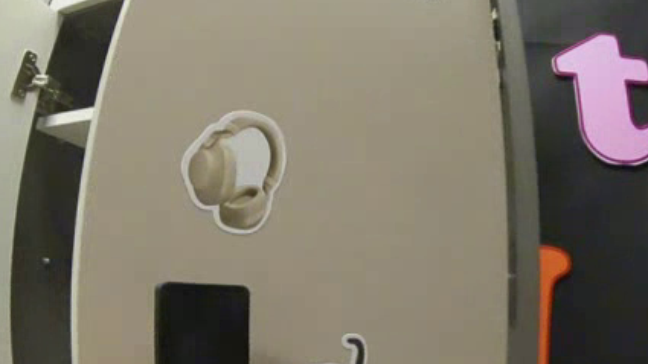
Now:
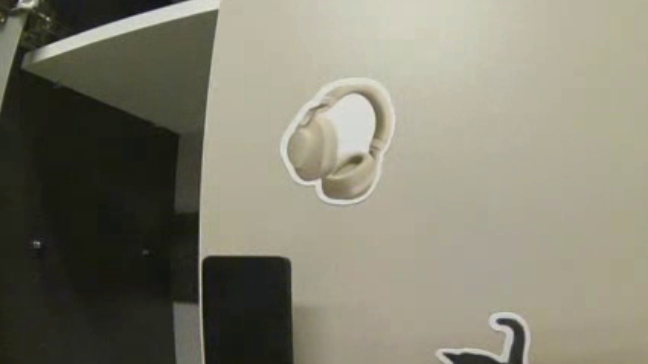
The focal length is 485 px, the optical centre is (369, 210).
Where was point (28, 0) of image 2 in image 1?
[40, 78]
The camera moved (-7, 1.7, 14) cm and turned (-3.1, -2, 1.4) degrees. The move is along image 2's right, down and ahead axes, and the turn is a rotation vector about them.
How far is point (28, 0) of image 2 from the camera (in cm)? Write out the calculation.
Same point in image 1: (40, 78)
Lens distortion: too large to triangulate
Depth ≈ 29.5 cm
